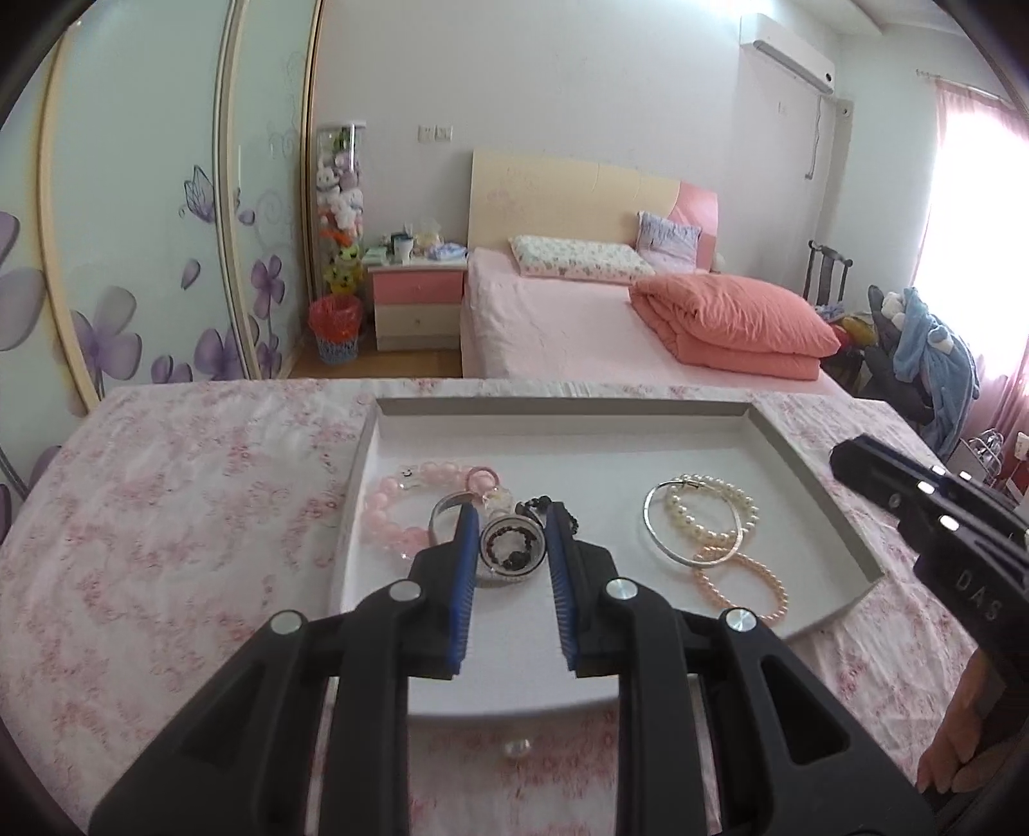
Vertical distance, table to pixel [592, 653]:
0.117m
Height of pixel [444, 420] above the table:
0.017m
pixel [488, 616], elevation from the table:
0.000m
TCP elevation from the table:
0.082m
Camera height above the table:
0.187m
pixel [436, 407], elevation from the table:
0.025m
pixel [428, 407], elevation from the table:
0.026m
